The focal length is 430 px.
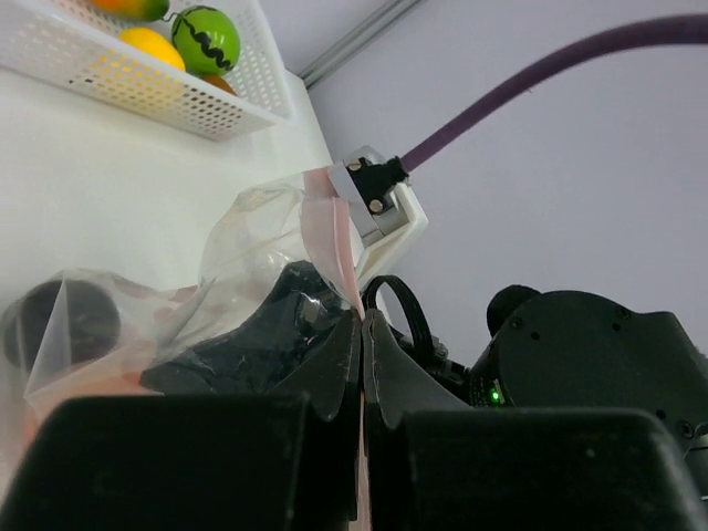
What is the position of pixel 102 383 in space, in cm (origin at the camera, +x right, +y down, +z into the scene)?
(-17.5, 8.0, 29.2)

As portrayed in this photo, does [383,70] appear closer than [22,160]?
No

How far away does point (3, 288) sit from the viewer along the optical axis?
0.987 feet

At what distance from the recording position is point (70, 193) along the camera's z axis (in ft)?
1.22

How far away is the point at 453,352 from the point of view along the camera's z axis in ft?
2.43

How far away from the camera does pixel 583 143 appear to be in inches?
25.69

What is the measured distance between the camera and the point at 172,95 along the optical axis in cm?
43.4

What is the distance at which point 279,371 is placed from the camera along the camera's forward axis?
0.582ft

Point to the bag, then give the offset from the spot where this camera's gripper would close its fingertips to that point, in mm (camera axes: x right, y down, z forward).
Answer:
[254, 235], offset (-48, -33, 45)

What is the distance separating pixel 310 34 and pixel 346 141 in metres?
0.21

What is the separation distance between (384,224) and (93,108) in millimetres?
392

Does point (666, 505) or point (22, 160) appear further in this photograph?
point (22, 160)

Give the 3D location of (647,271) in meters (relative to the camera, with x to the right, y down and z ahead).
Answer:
(0.406, 0.007, 0.604)

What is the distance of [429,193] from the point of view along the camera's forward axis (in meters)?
0.77

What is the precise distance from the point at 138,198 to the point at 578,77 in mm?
643

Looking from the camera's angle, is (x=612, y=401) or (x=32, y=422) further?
(x=32, y=422)

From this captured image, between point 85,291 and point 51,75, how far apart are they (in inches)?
8.38

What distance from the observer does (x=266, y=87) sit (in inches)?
22.44
